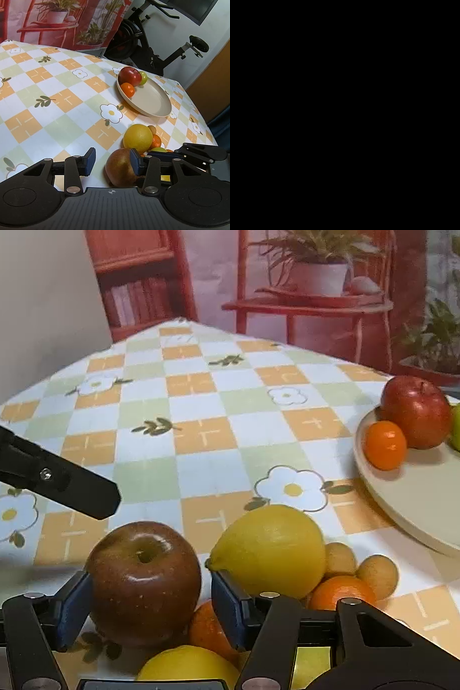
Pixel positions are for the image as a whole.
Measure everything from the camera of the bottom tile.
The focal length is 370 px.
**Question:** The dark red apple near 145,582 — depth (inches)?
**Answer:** 5.1

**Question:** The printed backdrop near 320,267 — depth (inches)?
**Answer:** 31.5

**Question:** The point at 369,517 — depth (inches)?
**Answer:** 10.2

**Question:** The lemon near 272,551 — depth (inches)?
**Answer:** 7.0

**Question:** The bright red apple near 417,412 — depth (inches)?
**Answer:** 11.0

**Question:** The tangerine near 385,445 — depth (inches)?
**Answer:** 10.8

